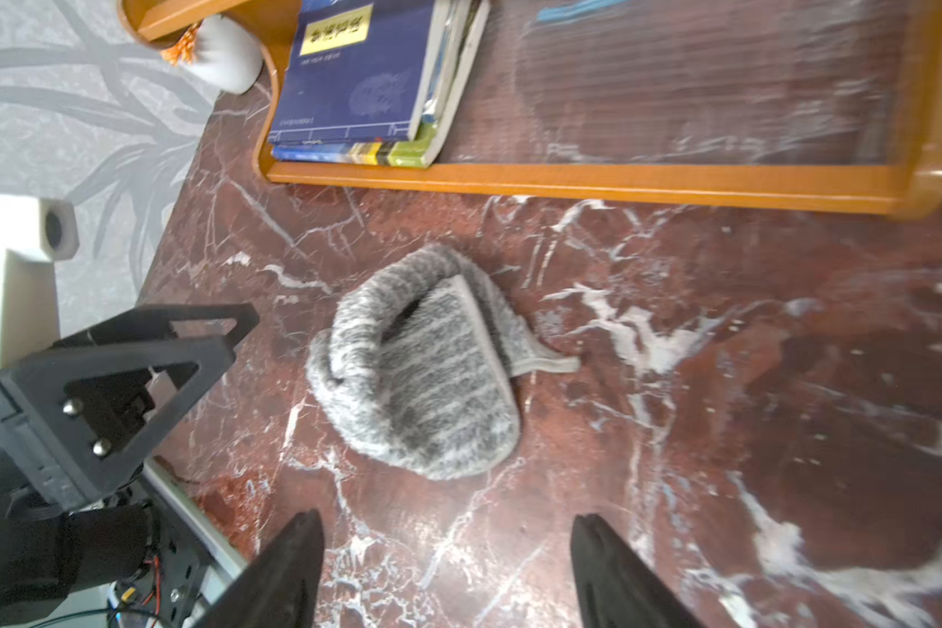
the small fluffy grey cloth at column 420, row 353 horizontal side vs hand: Left
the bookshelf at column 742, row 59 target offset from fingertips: Right 17.7 centimetres, up 11.4 centimetres, forward 20.6 centimetres
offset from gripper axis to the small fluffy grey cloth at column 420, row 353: Left 1.7 centimetres, down 3.4 centimetres
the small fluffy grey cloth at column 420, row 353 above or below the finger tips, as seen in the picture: Above
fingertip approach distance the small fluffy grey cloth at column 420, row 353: 12.9 centimetres
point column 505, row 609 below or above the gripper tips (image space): Below
